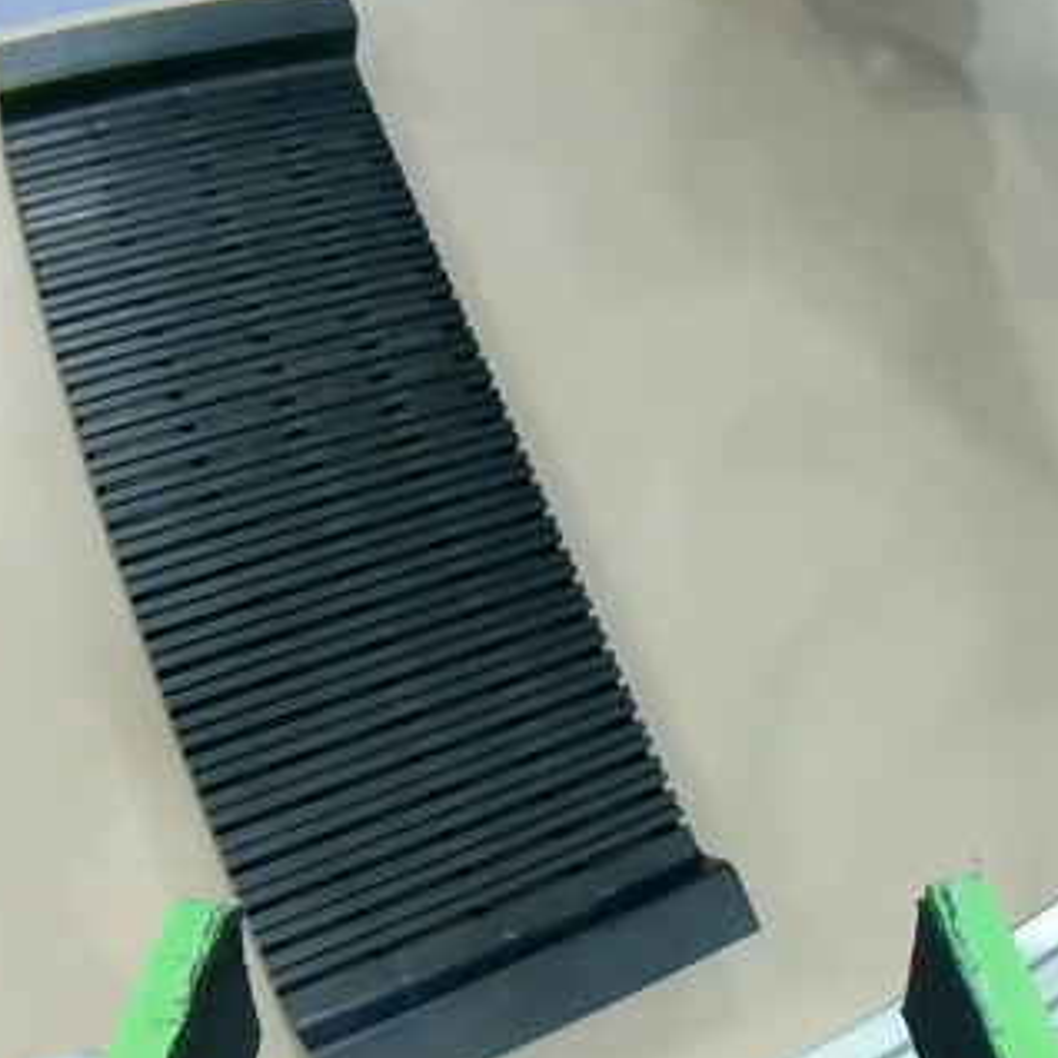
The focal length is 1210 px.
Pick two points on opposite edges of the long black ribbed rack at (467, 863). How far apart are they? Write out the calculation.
True size ≈ 17.6 cm
Opposite edges: (131, 604), (515, 434)
Size in pixels = √((515 − 131)² + (604 − 434)²) = 420 px
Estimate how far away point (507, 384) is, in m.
0.551
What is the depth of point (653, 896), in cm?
45.3
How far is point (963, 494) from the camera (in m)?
0.620
